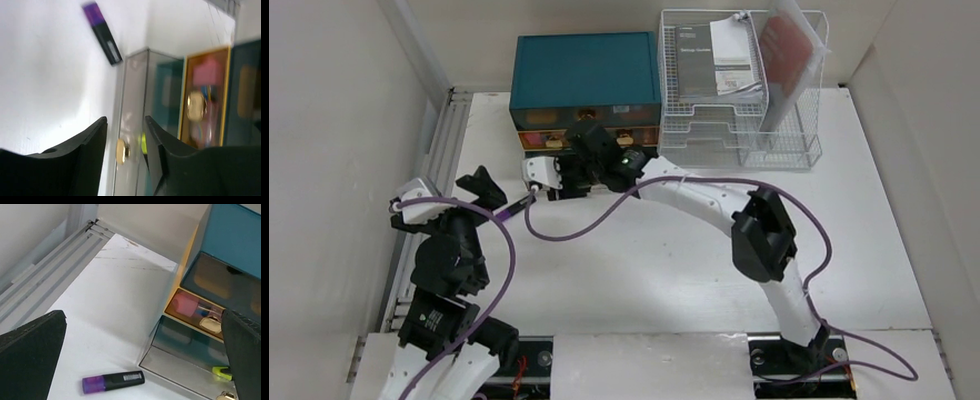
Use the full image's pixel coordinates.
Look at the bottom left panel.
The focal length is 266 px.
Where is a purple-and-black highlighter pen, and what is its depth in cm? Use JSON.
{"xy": [112, 380], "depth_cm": 43.1}
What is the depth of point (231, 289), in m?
0.40
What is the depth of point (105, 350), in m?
0.48
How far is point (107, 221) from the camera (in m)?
0.77
